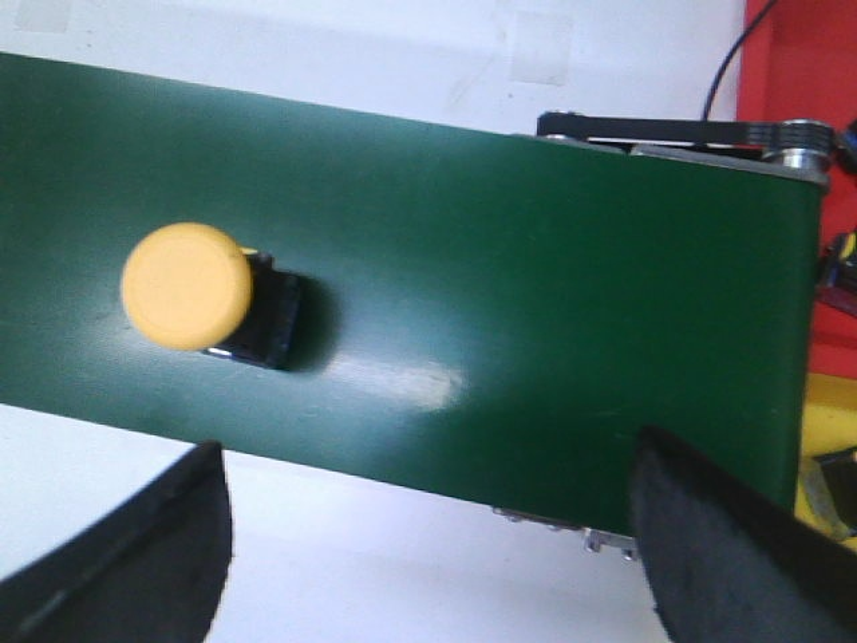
For the fingers to line up with the yellow button near (x=185, y=277), the hand should shift 7.2 cm to the left.
The camera sees the yellow button near (x=185, y=277) at a depth of 19.2 cm.
To line the gripper up with the yellow button near (x=185, y=277) in its own frame, it must move 1.2 cm up.
